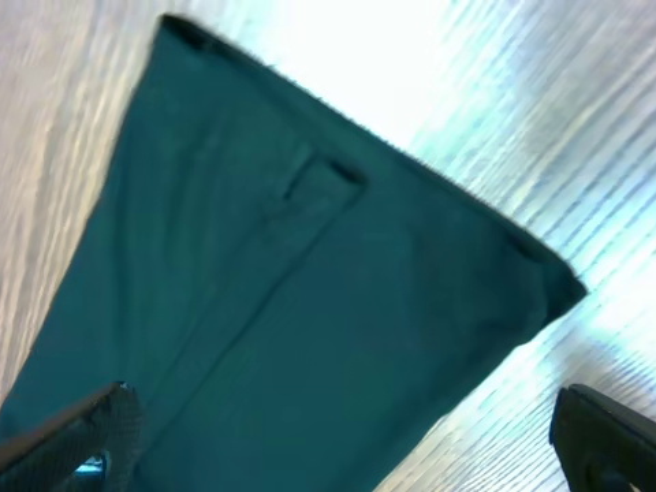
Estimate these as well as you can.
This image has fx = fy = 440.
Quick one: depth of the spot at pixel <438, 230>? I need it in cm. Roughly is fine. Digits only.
27

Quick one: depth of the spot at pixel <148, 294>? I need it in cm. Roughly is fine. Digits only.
35

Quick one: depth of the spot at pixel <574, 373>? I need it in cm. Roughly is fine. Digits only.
27

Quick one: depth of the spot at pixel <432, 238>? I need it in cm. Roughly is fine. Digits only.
27

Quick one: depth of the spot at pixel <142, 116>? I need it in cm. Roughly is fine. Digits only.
30

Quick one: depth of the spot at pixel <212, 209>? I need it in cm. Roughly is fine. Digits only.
31

